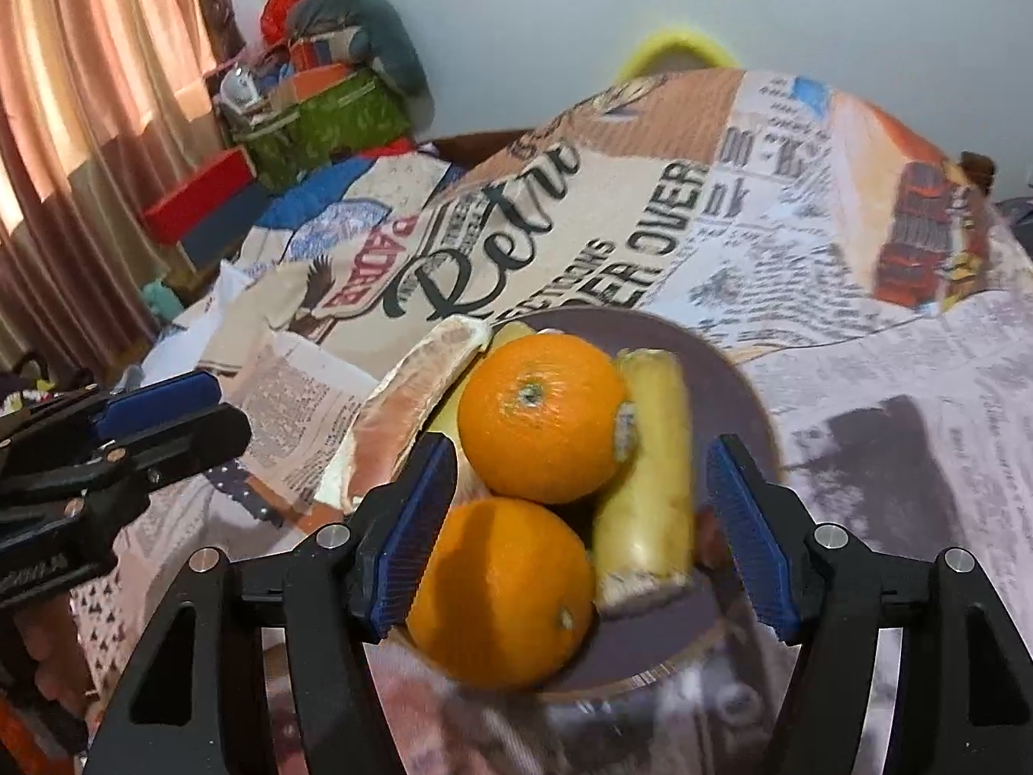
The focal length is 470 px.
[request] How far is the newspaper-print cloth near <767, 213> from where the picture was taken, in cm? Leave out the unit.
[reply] 37.5
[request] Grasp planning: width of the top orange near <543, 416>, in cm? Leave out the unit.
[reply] 5.9
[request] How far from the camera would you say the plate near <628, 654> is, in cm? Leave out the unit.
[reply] 13.8
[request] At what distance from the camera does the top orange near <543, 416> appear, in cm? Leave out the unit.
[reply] 14.7
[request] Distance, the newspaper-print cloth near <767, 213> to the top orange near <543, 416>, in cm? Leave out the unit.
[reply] 31.4
